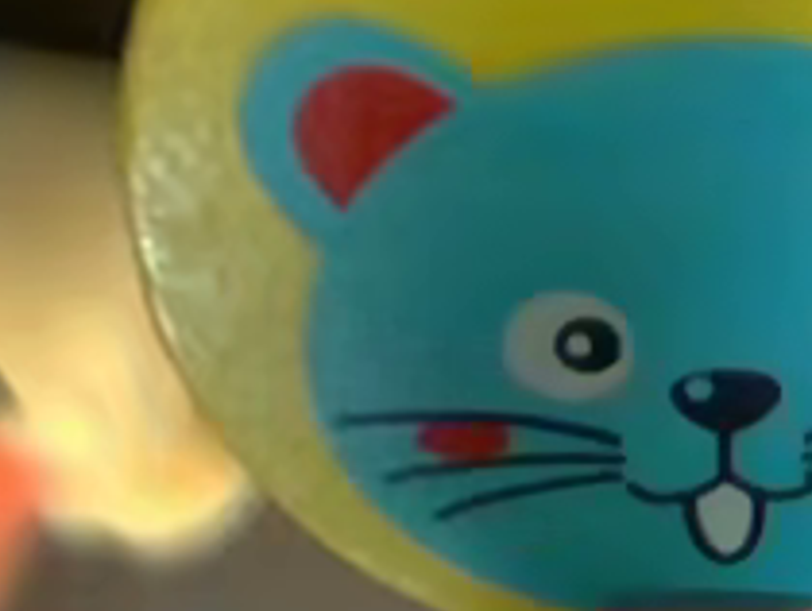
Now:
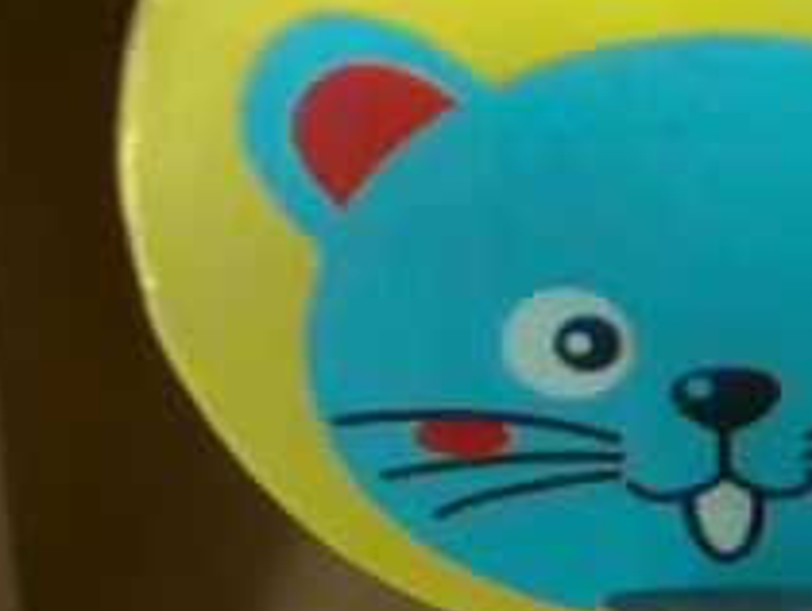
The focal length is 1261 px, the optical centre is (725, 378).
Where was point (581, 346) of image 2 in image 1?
moved
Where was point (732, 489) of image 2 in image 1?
moved
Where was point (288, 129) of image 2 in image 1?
moved
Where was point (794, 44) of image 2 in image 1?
moved
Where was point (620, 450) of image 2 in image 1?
moved
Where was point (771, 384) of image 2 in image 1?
moved
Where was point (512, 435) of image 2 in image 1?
moved
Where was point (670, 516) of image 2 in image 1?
moved
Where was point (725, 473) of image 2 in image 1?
moved
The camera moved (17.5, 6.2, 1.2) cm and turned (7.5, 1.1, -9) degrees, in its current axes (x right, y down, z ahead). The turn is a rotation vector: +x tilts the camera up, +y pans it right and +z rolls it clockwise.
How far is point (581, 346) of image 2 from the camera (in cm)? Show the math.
Match in image 1: it moved, so can't triangulate
Estimated depth ≈ 7.2 cm
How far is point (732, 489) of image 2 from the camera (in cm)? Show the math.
Match in image 1: it moved, so can't triangulate
Estimated depth ≈ 7.6 cm
